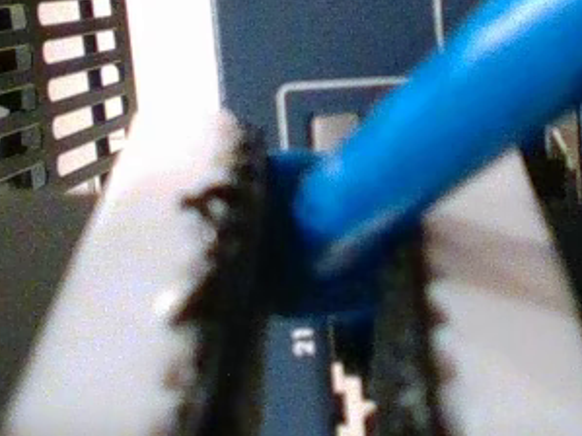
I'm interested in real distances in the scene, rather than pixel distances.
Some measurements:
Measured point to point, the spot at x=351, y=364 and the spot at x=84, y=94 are 16.2 in apart.
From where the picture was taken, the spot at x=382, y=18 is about 4.5 in away.
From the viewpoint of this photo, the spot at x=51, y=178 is 18.5 in away.
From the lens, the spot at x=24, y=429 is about 2.6 in away.
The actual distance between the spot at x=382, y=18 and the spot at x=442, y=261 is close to 1.6 in.
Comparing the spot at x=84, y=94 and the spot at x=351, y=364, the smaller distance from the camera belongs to the spot at x=351, y=364.
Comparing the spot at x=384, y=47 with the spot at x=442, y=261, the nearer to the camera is the spot at x=442, y=261.
